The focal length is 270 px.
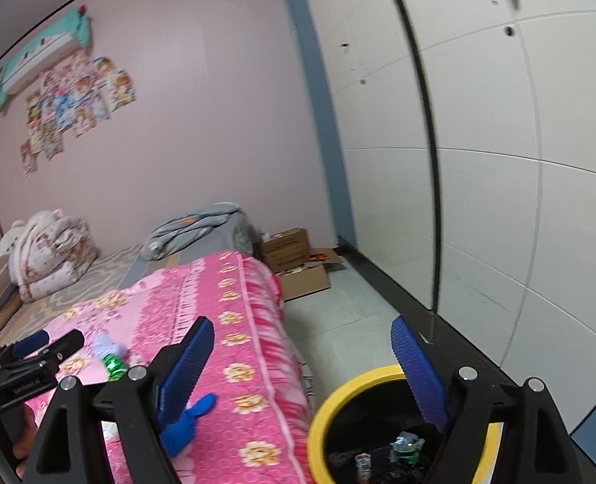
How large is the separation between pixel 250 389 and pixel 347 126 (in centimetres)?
124.3

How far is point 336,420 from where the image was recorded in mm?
342

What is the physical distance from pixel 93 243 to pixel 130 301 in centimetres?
133.9

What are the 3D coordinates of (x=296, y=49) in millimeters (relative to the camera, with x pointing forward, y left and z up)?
(1509, 18, 1348)

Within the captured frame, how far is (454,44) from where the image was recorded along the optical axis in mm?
455

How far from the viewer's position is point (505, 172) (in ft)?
1.565

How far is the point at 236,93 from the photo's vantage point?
1546mm

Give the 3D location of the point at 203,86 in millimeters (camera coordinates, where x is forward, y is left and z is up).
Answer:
(1477, 630, 1031)

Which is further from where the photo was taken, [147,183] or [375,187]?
[147,183]

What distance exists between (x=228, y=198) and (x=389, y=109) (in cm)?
123.0

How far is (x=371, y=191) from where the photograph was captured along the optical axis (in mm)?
1232

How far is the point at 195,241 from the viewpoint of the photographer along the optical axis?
52.70 inches

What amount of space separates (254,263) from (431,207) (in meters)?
0.632

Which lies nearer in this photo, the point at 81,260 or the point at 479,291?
the point at 479,291

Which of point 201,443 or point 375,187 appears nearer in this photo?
point 201,443

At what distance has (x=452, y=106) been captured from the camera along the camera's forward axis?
57.1 cm

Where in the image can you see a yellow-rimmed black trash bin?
(329,420)

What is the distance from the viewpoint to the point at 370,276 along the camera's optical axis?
155.4 cm
